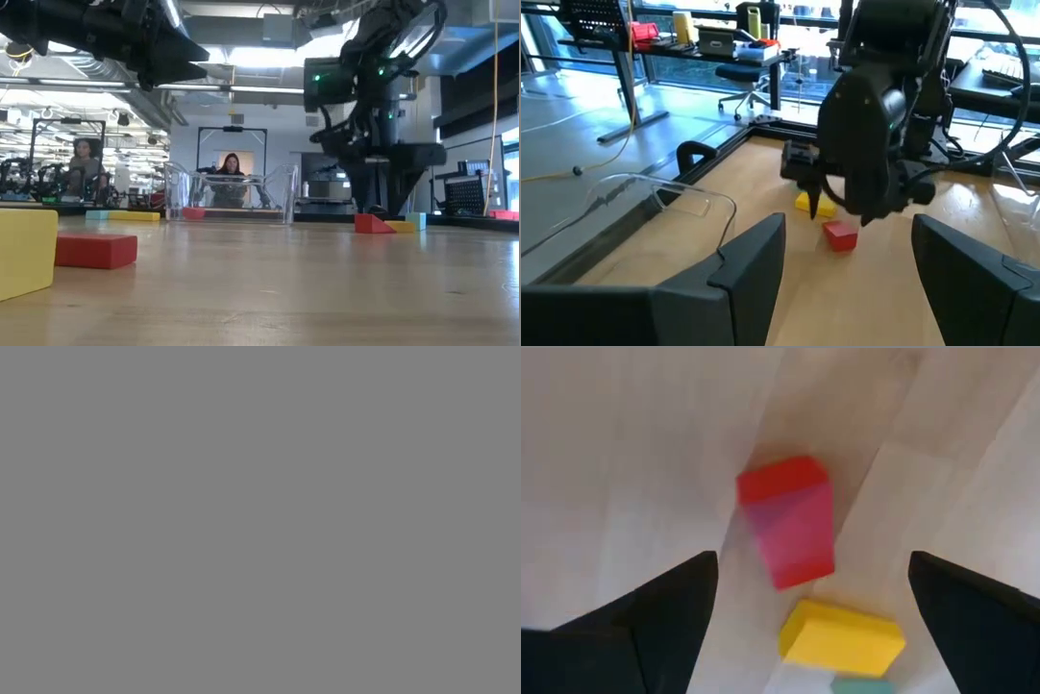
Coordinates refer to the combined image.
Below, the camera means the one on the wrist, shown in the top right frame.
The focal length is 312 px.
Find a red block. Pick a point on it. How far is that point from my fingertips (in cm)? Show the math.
Where the fingertips would meet: at (846, 230), depth: about 11.0 cm
Red block: at (840, 236), depth: about 41.6 cm
Forward = object depth - fingertip depth = 41.6 - 11.0 = 30.6 cm
Right of the fingertips: about 2.0 cm
Down from the fingertips: about 6.2 cm
Distance = sqrt(forward^2 + right^2 + down^2) = sqrt(30.6^2 + 2.0^2 + 6.2^2) = 31.3 cm
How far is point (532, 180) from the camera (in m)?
2.044
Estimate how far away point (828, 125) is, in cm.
24.6
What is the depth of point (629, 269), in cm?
37.1
